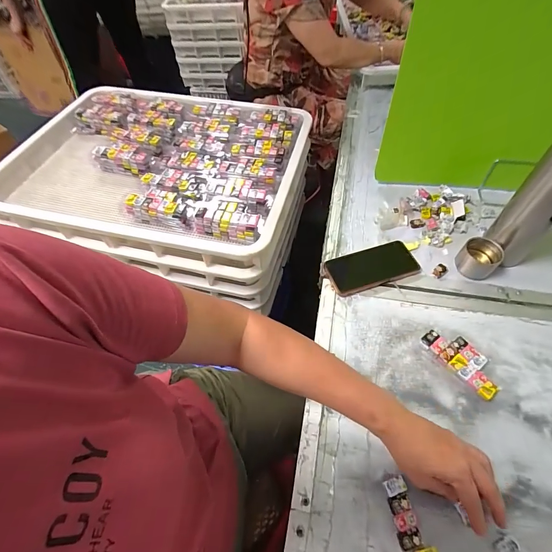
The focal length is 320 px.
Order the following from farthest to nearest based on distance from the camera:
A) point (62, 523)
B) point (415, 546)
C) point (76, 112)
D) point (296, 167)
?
1. point (76, 112)
2. point (296, 167)
3. point (415, 546)
4. point (62, 523)

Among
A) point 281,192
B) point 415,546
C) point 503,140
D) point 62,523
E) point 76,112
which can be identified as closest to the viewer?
point 62,523

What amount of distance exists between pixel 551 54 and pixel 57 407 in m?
1.09

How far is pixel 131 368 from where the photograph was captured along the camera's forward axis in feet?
0.89

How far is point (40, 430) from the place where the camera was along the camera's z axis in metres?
0.19

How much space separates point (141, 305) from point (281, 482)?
1.534 feet

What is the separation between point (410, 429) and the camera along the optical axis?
14.76 inches

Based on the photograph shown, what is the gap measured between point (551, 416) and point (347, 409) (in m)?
0.31

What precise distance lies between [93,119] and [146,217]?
0.38m

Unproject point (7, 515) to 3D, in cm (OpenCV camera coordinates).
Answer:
(-13.9, 12.4, 16.5)

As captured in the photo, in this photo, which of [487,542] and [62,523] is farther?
[487,542]

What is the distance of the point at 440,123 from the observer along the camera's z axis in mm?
914

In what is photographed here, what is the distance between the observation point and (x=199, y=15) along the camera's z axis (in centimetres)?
115.4

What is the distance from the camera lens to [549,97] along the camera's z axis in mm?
807

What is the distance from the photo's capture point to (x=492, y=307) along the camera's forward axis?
545mm

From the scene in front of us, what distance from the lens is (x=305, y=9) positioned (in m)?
0.74

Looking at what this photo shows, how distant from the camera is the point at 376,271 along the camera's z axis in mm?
592

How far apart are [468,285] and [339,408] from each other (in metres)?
0.35

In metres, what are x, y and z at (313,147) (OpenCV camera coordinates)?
(0.133, -0.450, 1.116)

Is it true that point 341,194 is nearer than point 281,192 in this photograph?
No

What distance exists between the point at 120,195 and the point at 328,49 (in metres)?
0.66

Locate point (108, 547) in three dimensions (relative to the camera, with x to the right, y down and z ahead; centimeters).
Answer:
(-10.7, 17.4, 20.3)
